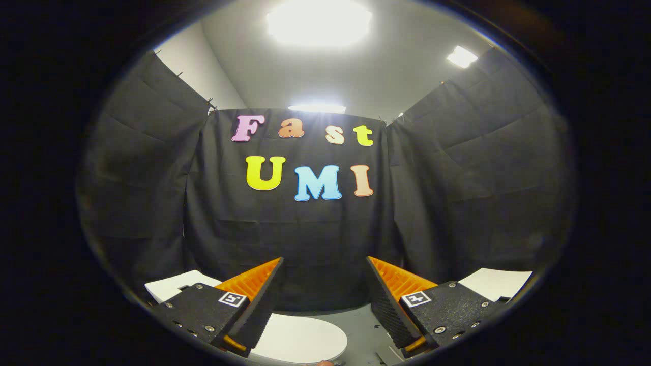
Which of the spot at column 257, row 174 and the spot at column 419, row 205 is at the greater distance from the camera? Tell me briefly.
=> The more distant is the spot at column 257, row 174.
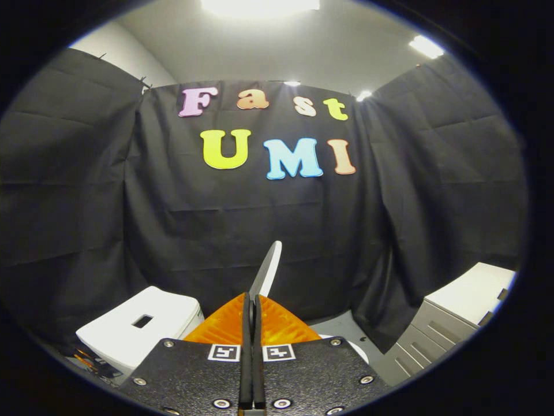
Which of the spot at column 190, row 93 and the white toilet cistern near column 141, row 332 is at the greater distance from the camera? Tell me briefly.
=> The more distant is the spot at column 190, row 93.
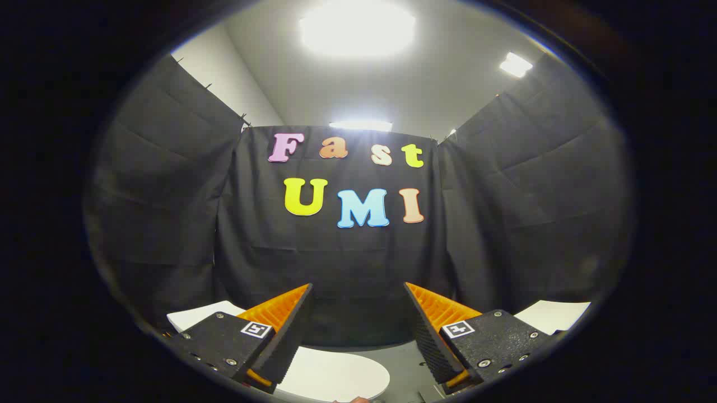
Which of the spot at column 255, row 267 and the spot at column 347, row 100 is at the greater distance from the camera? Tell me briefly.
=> The more distant is the spot at column 347, row 100.
